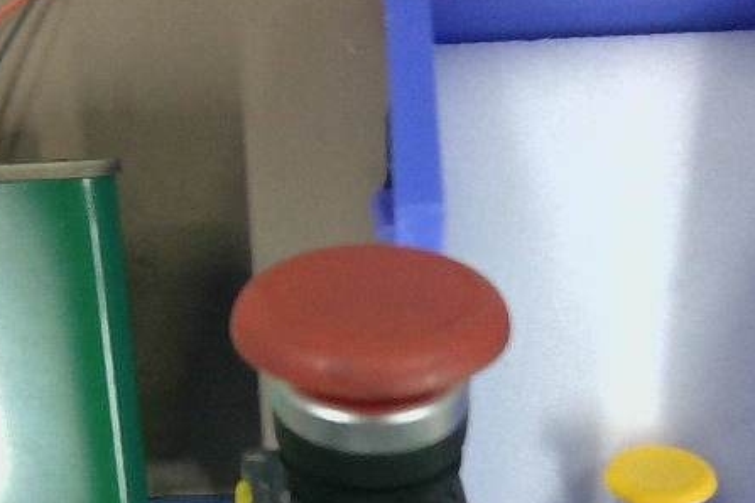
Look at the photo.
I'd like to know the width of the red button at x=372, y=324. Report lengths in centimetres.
About 4.6 cm
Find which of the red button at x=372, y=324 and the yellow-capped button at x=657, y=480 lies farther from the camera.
The yellow-capped button
